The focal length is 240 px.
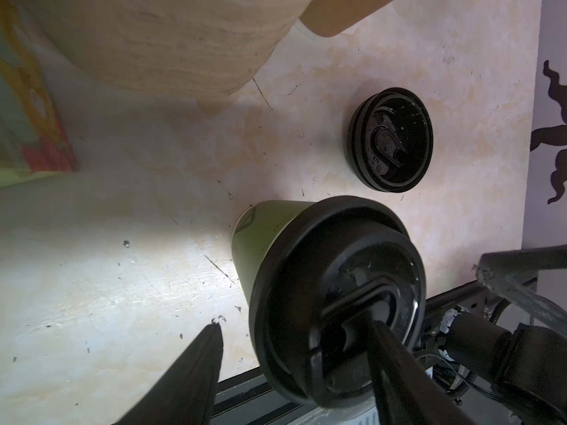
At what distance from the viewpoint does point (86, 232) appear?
154 millimetres

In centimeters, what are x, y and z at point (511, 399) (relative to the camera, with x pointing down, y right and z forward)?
(17.7, 23.1, 23.8)

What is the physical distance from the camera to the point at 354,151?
0.215m

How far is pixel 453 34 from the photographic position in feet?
0.951

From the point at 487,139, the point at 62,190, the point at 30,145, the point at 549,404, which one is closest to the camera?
the point at 30,145

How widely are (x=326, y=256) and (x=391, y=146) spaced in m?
0.194

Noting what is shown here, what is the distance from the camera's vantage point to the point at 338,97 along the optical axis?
225 millimetres

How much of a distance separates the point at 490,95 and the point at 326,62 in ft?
1.007

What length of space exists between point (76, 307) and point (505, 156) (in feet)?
1.865

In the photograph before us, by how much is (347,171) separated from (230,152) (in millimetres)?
119

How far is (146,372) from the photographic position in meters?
0.181

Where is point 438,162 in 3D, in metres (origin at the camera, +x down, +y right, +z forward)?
(-0.062, 0.206, 0.305)

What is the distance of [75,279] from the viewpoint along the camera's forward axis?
15.5cm

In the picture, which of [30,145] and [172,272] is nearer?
[30,145]

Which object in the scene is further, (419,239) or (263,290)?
(419,239)

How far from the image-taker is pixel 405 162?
9.47 inches

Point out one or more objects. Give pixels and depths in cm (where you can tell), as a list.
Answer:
- olive-green cup (264, 236)
- loose lid (389, 140): 23.5 cm

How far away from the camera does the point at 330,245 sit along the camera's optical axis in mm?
88
